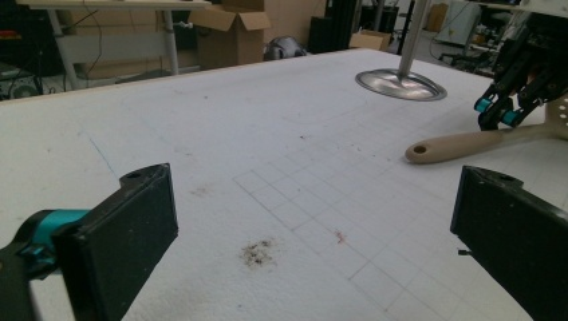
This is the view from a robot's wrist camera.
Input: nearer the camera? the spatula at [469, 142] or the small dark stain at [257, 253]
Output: The small dark stain
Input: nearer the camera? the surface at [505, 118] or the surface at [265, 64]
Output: The surface at [505, 118]
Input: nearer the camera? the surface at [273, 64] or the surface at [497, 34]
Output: The surface at [273, 64]
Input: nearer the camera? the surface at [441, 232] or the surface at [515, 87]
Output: The surface at [441, 232]
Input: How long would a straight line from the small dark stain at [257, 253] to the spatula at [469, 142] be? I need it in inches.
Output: 9.9 in
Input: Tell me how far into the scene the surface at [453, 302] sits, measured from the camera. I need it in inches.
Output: 6.1 in
